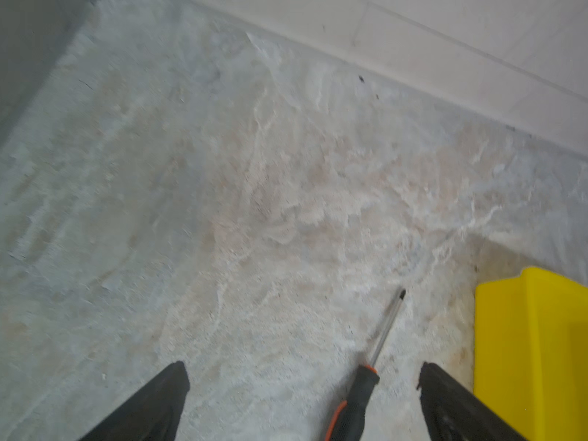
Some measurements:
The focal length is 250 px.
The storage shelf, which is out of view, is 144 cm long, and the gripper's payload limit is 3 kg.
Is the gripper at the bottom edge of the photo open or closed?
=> It is open.
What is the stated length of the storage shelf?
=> 144 cm
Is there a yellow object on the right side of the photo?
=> Yes, there is a yellow object on the right side of the photo.
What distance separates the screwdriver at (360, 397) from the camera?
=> 24.0 cm
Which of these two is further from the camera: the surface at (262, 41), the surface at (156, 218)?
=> the surface at (262, 41)
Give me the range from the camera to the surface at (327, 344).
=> 26.6 cm
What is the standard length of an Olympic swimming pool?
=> 50 metres
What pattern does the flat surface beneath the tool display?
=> The surface displays a mottled, stone-like pattern with irregular veining.
